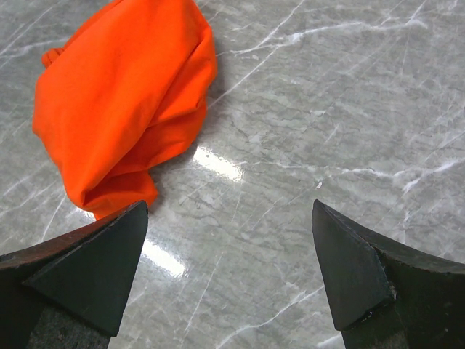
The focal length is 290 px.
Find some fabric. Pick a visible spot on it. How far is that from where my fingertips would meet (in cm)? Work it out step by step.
Where the fingertips would meet: pixel (227, 208), depth ≈ 14.9 cm
Fabric: pixel (120, 108), depth ≈ 27.8 cm
Forward = object depth - fingertip depth = 27.8 - 14.9 = 12.9 cm
Right of the fingertips ≈ -11.0 cm
Down from the fingertips ≈ -8.1 cm
Distance = sqrt(forward^2 + right^2 + down^2) = sqrt(12.9^2 + (-11.0)^2 + (-8.1)^2) = 18.8 cm
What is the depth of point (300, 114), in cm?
32.7
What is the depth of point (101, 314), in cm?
10.0
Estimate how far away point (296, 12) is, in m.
0.358
